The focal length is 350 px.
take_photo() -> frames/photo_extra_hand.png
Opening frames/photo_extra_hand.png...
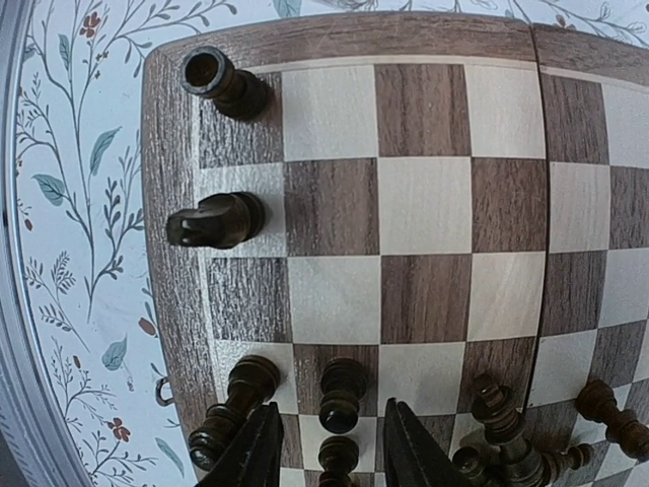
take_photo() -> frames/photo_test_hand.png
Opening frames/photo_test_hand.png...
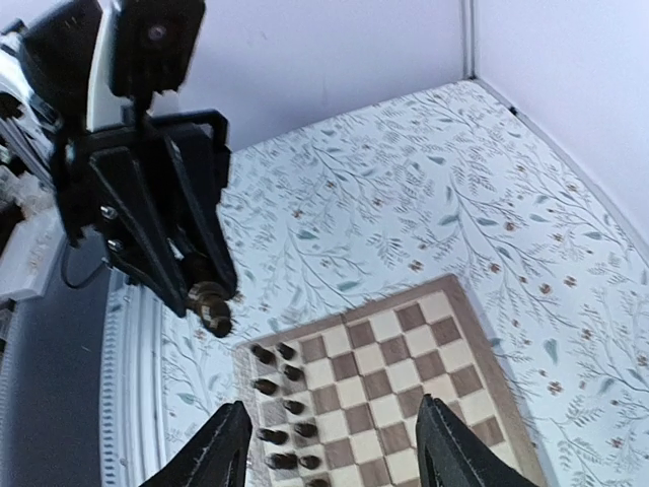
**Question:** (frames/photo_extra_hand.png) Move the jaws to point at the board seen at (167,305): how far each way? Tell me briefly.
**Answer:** I'd say 0.061 m left and 0.014 m up.

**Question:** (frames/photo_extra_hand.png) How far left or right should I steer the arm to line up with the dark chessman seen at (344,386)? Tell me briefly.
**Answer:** Looks like 0.005 m right.

